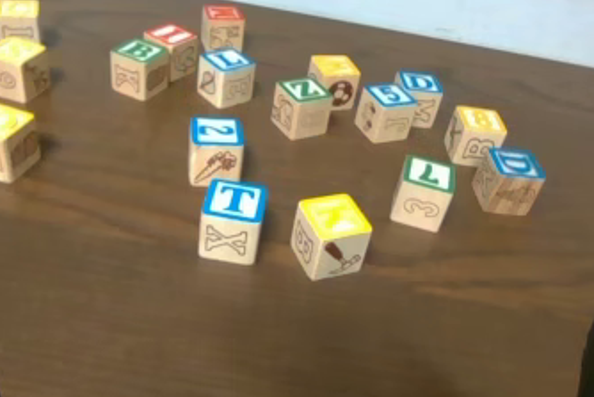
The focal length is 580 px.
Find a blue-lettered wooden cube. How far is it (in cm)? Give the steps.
Position in the image: (216, 143)
Endpoints: (189, 152), (242, 152)
Apparent span = 242 − 189 = 53 px
True span ≈ 3.0 cm
Depth = focal length × true span / apparent span = 580 × 3.0 / 53 = 32.8 cm
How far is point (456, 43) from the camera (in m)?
0.563
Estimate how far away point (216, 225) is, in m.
0.284
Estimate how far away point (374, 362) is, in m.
0.263
